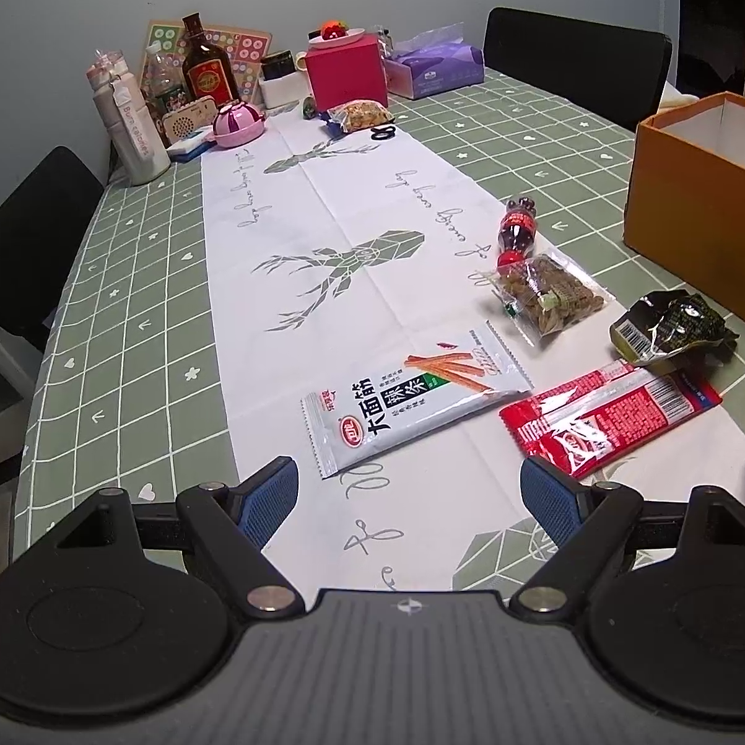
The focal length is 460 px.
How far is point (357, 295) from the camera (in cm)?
37.0
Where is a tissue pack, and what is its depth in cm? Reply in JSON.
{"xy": [435, 65], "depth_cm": 66.0}
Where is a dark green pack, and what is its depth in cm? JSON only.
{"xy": [670, 328], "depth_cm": 27.2}
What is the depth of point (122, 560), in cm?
6.1
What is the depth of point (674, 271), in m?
0.333
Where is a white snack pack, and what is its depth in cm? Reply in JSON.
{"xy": [413, 402], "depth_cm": 28.0}
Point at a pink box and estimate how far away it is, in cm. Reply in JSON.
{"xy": [345, 74], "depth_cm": 63.1}
